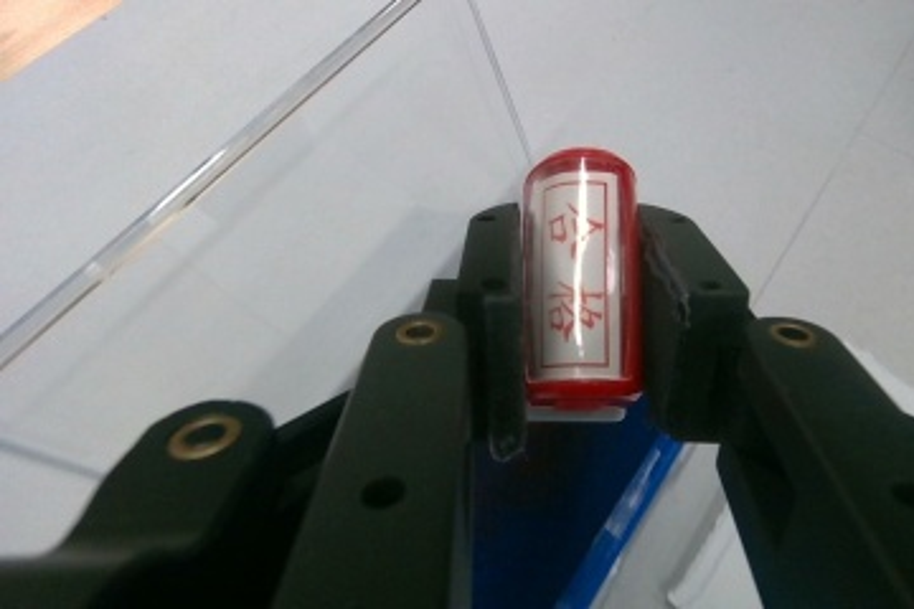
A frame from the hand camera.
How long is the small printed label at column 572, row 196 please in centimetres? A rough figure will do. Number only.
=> 4
